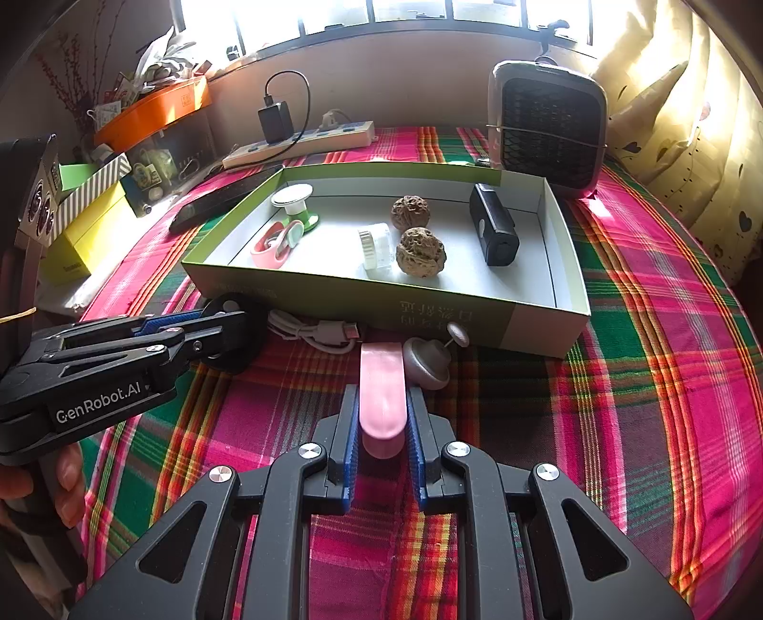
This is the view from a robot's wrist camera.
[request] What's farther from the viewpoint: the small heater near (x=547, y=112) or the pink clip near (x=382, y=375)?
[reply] I'd go with the small heater.
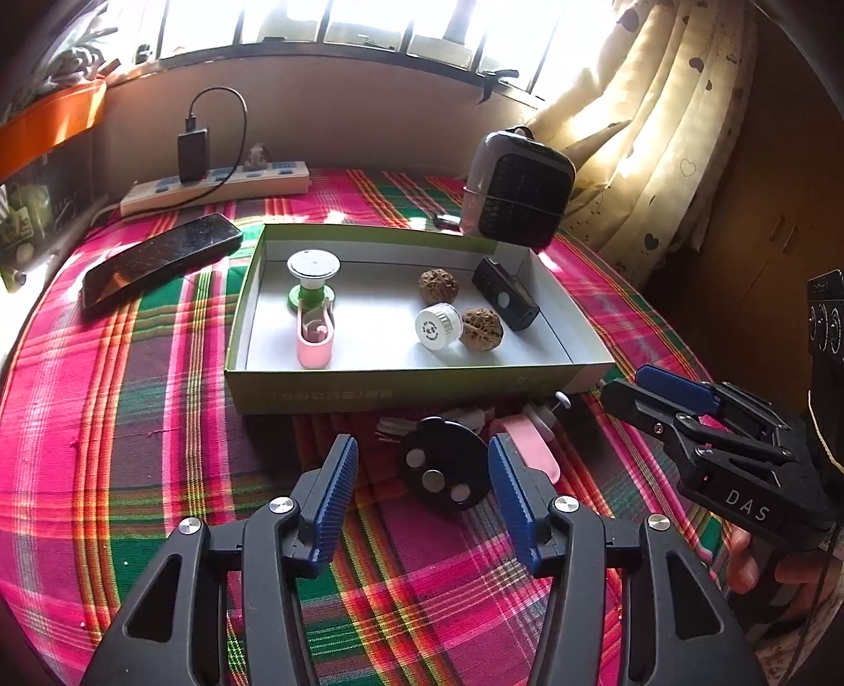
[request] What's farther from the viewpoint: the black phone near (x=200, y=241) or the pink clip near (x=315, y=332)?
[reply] I'd go with the black phone.
